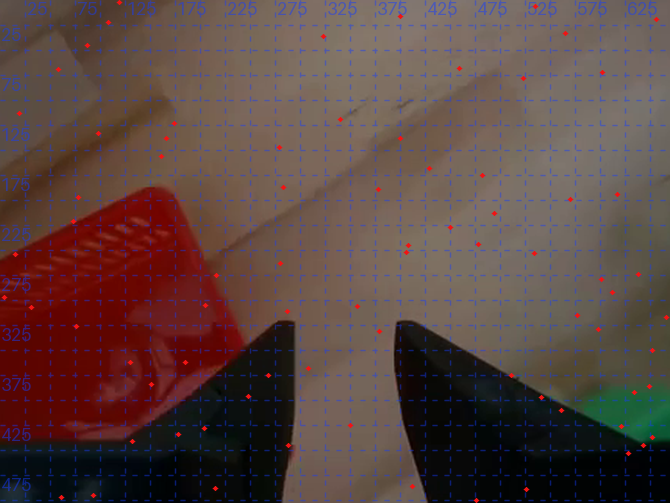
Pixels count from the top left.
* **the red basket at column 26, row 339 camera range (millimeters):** 230
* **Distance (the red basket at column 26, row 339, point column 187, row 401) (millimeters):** 209
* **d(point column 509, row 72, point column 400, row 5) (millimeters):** 61
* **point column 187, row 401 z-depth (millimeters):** 67
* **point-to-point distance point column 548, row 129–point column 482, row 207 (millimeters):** 48
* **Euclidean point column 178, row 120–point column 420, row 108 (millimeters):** 115
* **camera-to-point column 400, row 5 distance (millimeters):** 238
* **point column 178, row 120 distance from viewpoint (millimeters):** 234
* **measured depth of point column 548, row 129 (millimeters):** 242
